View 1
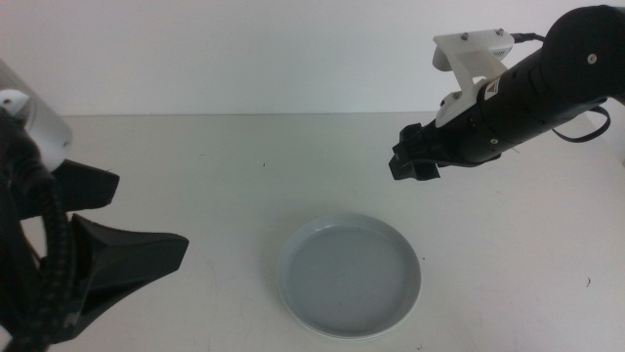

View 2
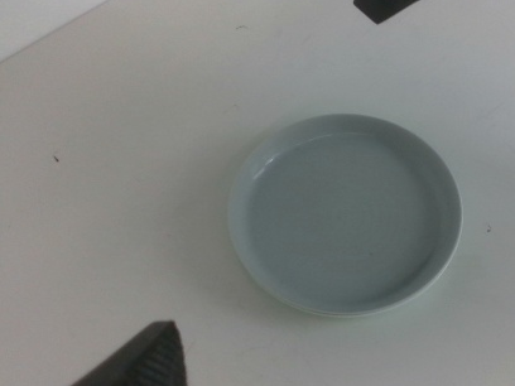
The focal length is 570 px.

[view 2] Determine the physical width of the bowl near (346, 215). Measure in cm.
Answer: 19.1 cm
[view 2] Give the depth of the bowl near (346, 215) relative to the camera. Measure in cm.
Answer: 48.6 cm
